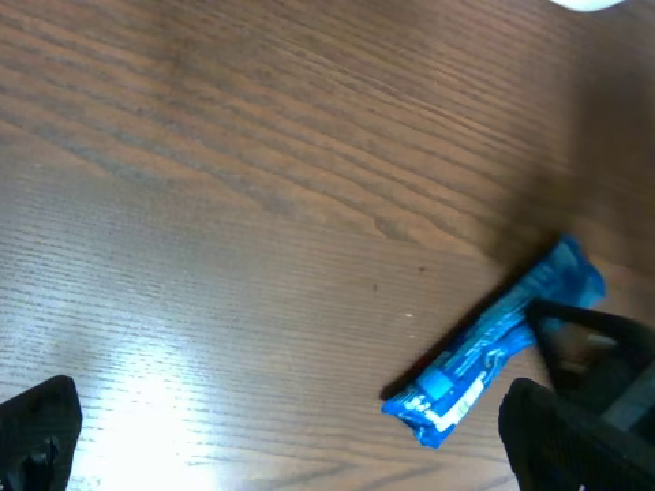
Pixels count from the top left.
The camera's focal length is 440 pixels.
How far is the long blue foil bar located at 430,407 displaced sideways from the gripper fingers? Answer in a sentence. The lateral offset of the long blue foil bar located at 430,407 from the gripper fingertips is 10.7 cm right.
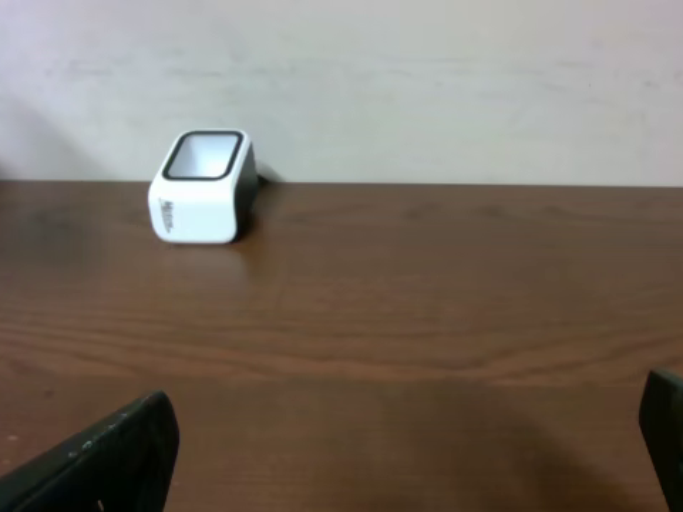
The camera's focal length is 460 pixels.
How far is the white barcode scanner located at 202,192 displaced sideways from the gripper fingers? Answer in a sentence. The lateral offset of the white barcode scanner located at 202,192 from the gripper fingertips is 19.2 cm left.
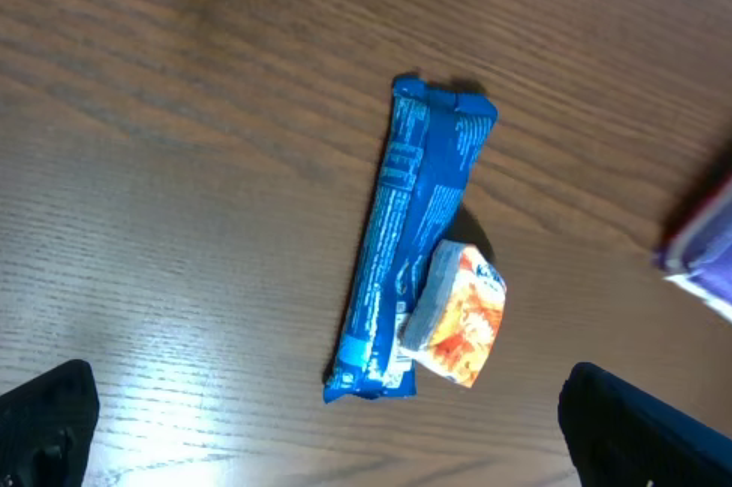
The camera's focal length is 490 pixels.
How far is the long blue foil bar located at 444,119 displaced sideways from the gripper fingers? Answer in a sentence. The lateral offset of the long blue foil bar located at 444,119 from the gripper fingertips is 6.6 cm right.
